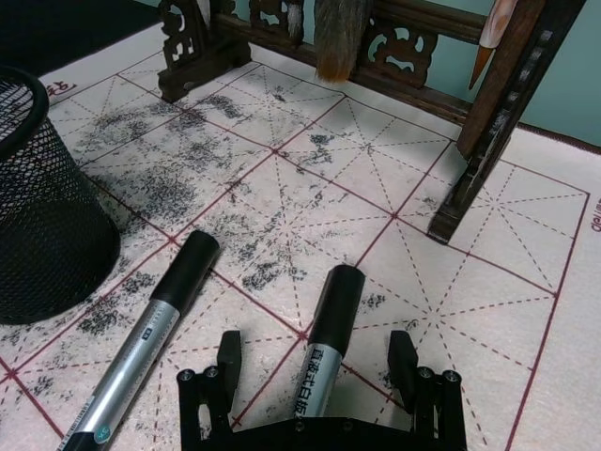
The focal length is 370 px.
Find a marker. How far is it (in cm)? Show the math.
Pixel: (174, 295)
Endpoints: (127, 339), (156, 356)
Size in pixels = sqrt((156 - 127)^2 + (356 - 339)^2) = 34 px
Physical size ≈ 1.6 cm
Distance = focal length * physical size / size in pixels = 370 * 1.6 / 34 = 17.4 cm
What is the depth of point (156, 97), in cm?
32.4
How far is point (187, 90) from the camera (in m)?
0.329
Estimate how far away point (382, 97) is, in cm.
32.6
